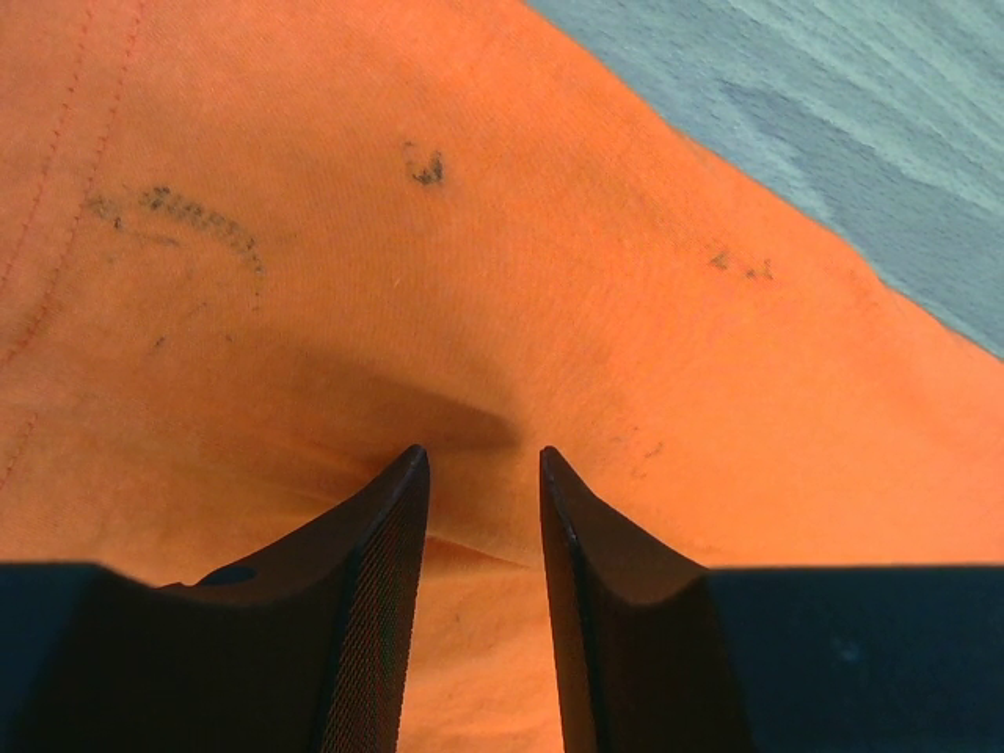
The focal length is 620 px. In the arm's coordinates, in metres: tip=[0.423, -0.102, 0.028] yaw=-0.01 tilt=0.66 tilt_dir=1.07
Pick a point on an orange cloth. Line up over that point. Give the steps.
Orange cloth: pixel (316, 236)
Where the gripper would land: (469, 448)
Gap right in the picture ≈ -0.033 m
Gap up in the picture ≈ 0.054 m
Picture right, in the arm's axes = (cos(yaw), sin(yaw)) = (cos(-0.01), sin(-0.01)) = (1.000, -0.010)
Picture up, in the arm's axes = (-sin(yaw), cos(yaw)) = (0.010, 1.000)
Move = gap right × picture right + gap up × picture up = -0.033 × (1.000, -0.010) + 0.054 × (0.010, 1.000) = (-0.032, 0.054) m
New position = tip + move = (0.423, -0.102) + (-0.032, 0.054) = (0.391, -0.048) m
Length of the move = √((-0.032)² + 0.054²) = 0.063 m
Lined up to begin with (within 0.02 m)? 0.063 ≥ 0.02, so no
